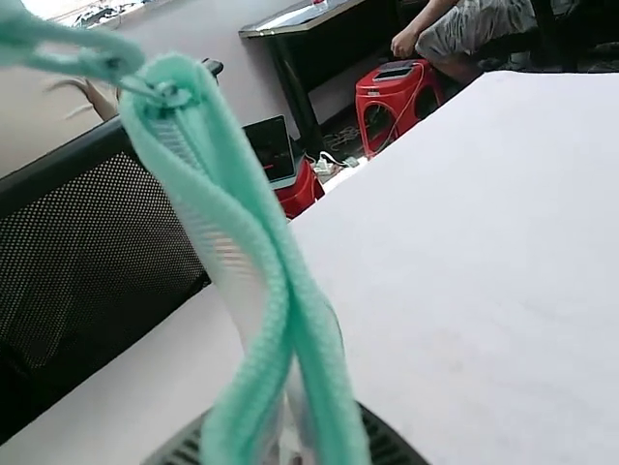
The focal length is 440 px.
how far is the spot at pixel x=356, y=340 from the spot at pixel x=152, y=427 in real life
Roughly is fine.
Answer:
Approximately 13 cm.
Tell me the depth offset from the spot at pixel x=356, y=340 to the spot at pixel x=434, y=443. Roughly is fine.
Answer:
Approximately -4 cm.
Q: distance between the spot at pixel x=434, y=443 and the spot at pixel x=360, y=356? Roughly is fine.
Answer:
Approximately 6 cm.
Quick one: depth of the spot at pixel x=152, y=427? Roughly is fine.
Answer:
Approximately 26 cm.
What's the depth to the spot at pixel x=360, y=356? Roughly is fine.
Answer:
Approximately 24 cm.
